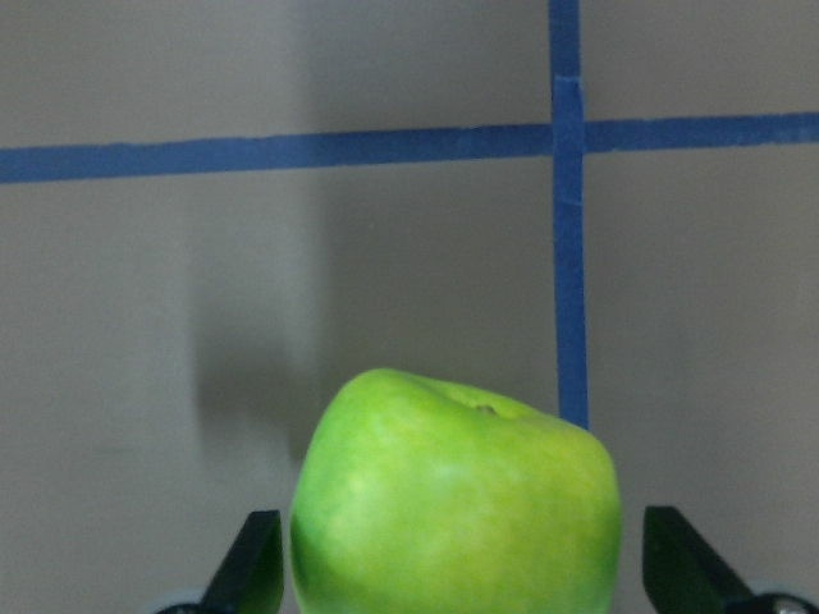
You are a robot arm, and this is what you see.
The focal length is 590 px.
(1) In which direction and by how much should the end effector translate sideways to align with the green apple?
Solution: left: 0.3 cm
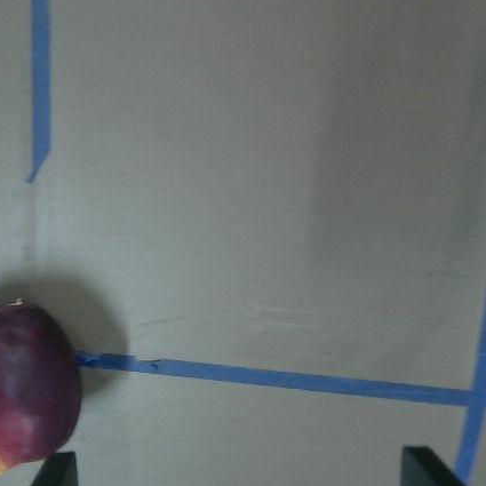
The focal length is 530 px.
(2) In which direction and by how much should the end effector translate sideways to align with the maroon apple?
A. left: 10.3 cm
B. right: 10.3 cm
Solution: A
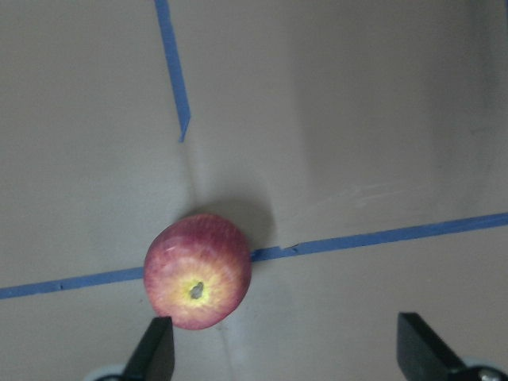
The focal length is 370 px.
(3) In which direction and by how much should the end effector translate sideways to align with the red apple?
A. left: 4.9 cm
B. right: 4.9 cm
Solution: A
